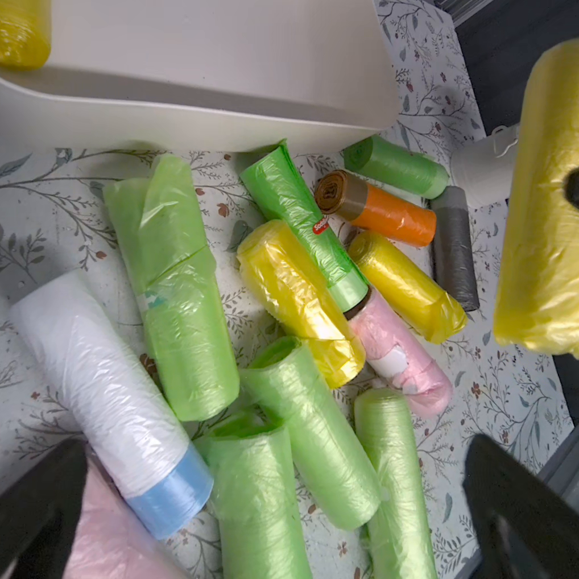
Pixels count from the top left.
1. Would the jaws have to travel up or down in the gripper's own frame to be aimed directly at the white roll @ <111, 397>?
Down.
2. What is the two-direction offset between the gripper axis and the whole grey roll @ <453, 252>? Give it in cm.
Right by 22 cm; down by 13 cm.
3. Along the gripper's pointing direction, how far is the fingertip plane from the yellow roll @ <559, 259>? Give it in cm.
Approximately 10 cm.
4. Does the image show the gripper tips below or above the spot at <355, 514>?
Above.
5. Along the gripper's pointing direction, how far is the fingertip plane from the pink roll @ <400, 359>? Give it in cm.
Approximately 20 cm.
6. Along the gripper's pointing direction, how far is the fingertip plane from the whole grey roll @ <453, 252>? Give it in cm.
Approximately 34 cm.
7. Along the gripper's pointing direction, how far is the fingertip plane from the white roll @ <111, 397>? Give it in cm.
Approximately 8 cm.
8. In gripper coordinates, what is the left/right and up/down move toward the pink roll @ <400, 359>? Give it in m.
Right by 0.11 m; down by 0.16 m.
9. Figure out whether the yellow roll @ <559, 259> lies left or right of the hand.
Right.
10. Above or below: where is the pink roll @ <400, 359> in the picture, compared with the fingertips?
Above.
